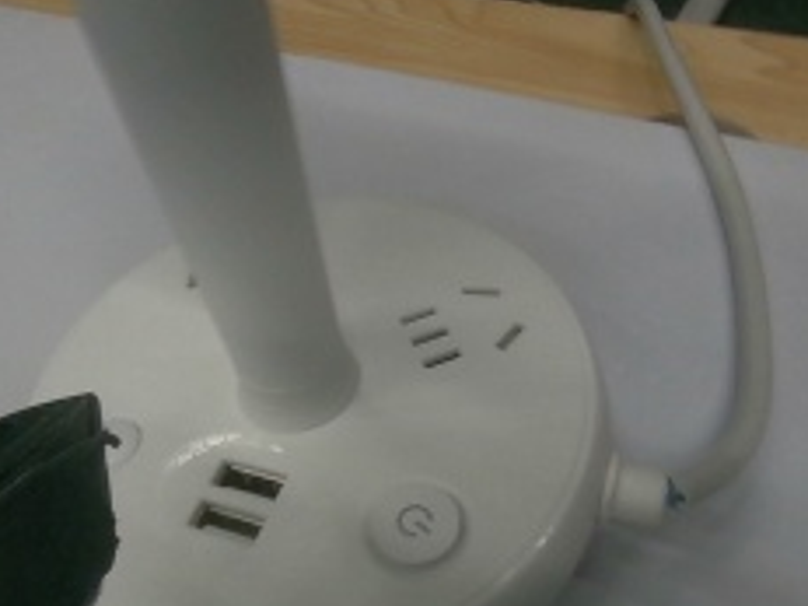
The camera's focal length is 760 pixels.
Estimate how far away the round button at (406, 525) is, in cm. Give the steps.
Actual size ≈ 1.6 cm
Edge pixels: (369, 525), (459, 525)
Apparent size = 459 - 369 = 90 px
Distance = focal length · actual size / apparent size = 760 · 1.6 / 90 = 13.5 cm
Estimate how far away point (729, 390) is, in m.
0.175
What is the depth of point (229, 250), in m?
0.113
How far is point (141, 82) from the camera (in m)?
0.093
